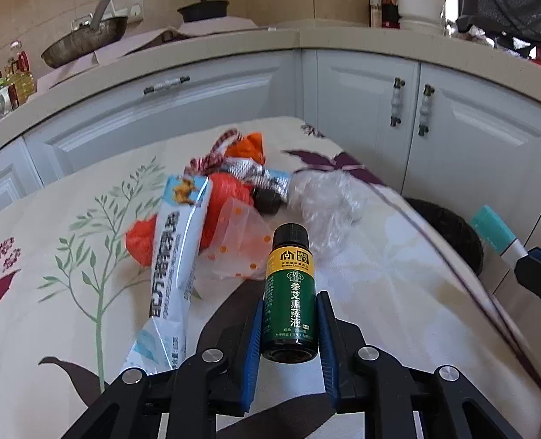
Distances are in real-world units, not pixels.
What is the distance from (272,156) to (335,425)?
0.284 meters

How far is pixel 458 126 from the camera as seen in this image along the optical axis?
420mm

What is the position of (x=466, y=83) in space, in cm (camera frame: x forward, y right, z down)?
(36.0, 36.6, -27.2)

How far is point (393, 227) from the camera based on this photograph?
19.9cm

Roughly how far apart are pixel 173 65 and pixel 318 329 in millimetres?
664

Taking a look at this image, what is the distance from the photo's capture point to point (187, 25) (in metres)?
0.670

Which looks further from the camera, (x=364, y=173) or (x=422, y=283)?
(x=364, y=173)

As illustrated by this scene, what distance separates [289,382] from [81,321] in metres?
0.154

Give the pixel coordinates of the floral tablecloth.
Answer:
[46,216]

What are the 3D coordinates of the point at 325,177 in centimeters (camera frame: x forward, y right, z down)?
(20.4, 4.2, -3.3)

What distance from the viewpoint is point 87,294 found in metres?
0.171

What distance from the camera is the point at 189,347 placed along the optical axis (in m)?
0.136

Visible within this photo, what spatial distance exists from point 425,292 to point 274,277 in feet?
0.339

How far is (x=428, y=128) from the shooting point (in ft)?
1.599

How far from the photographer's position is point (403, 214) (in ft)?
0.691

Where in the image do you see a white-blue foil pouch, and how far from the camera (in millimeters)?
(174,263), 136 millimeters

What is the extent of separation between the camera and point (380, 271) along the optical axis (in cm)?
16.6

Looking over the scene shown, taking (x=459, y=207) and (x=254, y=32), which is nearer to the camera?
(x=459, y=207)

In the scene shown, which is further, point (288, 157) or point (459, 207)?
point (459, 207)
